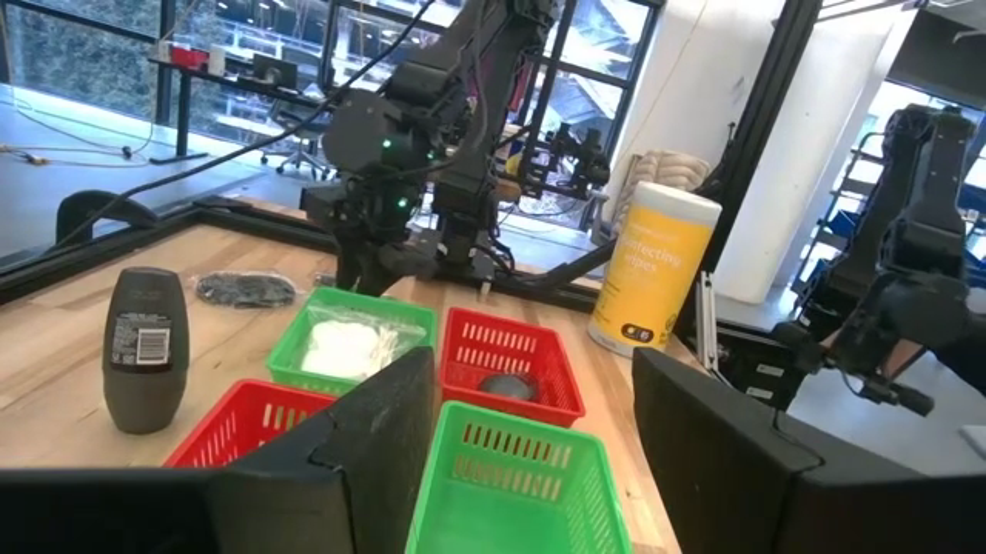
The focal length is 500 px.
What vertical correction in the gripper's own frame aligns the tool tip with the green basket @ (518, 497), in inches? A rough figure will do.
down by 8 in
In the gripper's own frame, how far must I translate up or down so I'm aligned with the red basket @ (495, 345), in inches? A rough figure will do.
down by 7 in
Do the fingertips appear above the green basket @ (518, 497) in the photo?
yes
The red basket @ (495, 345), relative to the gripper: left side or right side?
left
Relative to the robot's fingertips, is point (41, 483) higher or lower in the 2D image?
lower
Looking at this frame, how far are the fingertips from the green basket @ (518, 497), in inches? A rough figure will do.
around 11 in
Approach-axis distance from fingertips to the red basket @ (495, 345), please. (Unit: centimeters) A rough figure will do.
around 36 cm
